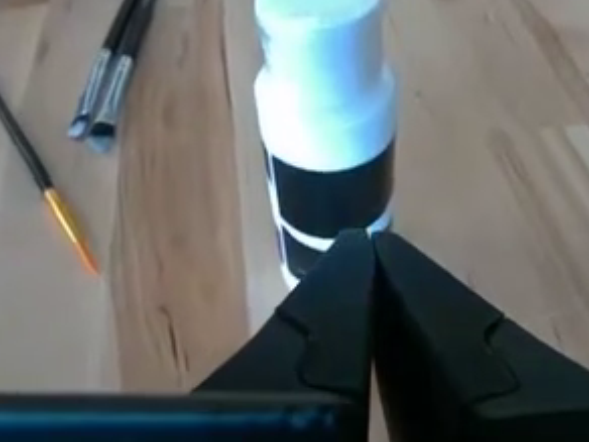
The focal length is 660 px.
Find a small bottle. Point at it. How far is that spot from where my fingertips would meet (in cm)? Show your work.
Where the fingertips would meet: pixel (370, 273), depth: about 11.0 cm
Small bottle: pixel (327, 83), depth: about 13.8 cm
Ahead = object depth - fingertip depth = 13.8 - 11.0 = 2.8 cm
Right of the fingertips: about -0.6 cm
Down from the fingertips: about -3.5 cm
Total distance = sqrt(ahead^2 + right^2 + down^2) = sqrt(2.8^2 + (-0.6)^2 + (-3.5)^2) = 4.5 cm
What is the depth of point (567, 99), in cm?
25.6
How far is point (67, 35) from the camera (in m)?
0.307
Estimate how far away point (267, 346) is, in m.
0.068
